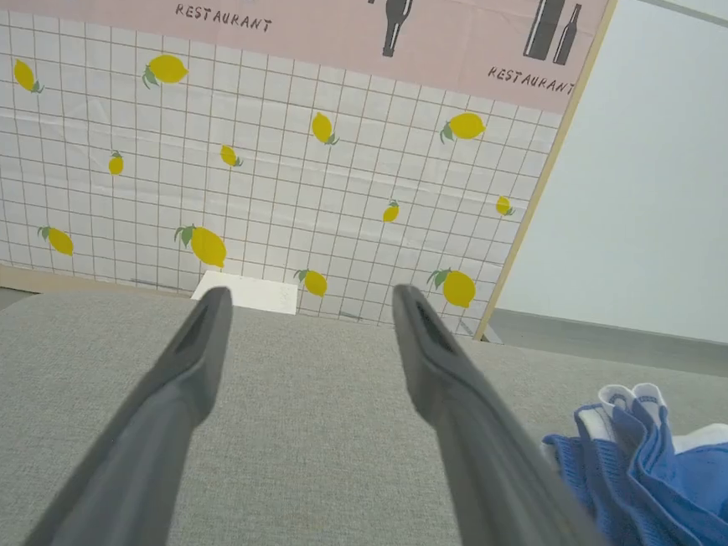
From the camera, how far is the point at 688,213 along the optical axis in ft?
4.006

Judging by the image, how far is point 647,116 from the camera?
1.090 meters

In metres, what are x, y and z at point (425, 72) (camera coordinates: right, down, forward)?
(0.115, -0.385, 0.813)

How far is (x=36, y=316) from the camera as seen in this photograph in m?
0.350

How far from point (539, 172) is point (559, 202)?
0.275 m

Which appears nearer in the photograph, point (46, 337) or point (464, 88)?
point (46, 337)

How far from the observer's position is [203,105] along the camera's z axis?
2.535ft

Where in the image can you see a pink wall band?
(304, 33)

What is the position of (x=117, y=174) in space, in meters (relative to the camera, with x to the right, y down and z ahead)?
(-0.525, -0.213, 0.805)

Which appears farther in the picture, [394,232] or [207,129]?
[394,232]

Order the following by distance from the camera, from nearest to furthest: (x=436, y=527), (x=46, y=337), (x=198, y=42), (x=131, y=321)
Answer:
(x=436, y=527) → (x=46, y=337) → (x=131, y=321) → (x=198, y=42)

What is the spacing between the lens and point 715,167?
1.174 metres

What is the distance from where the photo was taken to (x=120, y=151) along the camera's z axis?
785 mm

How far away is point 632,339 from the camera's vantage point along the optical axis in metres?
1.438

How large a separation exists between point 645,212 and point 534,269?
309 mm

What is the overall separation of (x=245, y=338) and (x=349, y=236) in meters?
0.574

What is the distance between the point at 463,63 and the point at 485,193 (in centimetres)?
26.5

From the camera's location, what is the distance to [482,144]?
34.97 inches
